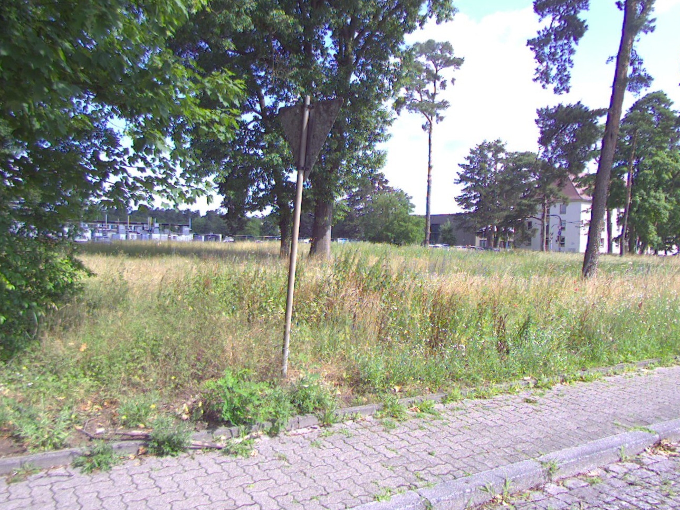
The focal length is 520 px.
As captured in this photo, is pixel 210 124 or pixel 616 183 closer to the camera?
pixel 210 124

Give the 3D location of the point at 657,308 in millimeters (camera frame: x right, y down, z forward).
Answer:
(4927, 802, 8567)

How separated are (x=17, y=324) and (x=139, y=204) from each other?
2.40m

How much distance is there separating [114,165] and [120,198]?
35.2 inches

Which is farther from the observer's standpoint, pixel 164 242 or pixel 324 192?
pixel 164 242

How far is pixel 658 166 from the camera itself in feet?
226

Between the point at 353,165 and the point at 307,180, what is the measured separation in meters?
3.05

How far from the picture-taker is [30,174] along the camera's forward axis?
595cm

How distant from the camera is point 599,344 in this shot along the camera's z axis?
715cm

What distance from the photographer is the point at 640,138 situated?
68.8 metres

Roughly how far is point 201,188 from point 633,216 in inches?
2867

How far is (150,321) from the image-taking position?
527 cm

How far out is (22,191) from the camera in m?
7.16

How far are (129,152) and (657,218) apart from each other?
85.2 meters

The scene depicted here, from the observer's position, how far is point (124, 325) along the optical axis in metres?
5.84

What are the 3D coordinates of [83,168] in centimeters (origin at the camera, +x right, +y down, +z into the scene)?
(-351, -114, 683)

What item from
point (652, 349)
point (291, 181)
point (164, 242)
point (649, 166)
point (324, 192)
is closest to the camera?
point (291, 181)

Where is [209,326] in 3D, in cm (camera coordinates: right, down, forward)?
(-145, 75, 561)

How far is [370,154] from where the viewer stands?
1156 inches

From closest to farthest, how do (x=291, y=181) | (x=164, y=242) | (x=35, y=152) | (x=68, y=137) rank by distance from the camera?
(x=291, y=181) < (x=35, y=152) < (x=68, y=137) < (x=164, y=242)

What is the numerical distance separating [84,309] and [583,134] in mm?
18932

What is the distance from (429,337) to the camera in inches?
254

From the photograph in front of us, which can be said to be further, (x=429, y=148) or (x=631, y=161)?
(x=631, y=161)
